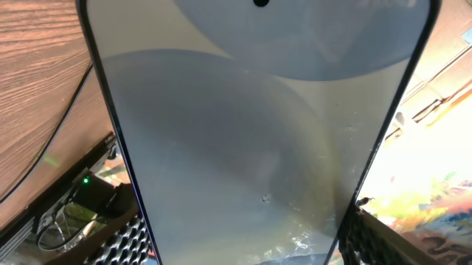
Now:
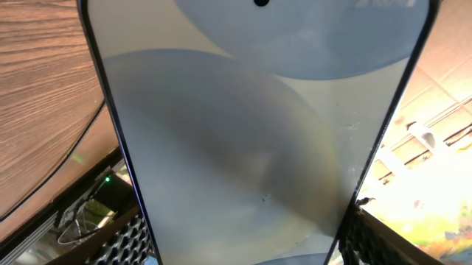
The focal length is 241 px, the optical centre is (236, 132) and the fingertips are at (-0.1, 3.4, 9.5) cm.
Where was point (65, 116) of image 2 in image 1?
[30, 117]
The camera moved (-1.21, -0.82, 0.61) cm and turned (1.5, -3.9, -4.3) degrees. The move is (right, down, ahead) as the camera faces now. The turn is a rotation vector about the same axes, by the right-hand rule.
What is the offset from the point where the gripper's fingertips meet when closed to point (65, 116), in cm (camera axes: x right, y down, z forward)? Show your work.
Match in image 1: (30, 117)
Lens distortion: small
Without the rotation = (30, 117) rotated by (-1.5, 3.9, 4.3) degrees = (59, 110)
Parallax in x = 59 - 65 = -6 px, too small to triangulate
Depth by eye ≈ 27.0 cm
Right of the camera ≈ -19.5 cm
Down from the camera ≈ -1.8 cm
From the fingertips = (right, down, depth) - fingertips = (-19.5, -1.8, 27.0) - (-0.1, 3.4, 9.5) = (-19.4, -5.2, 17.5) cm
Between the fingers? no
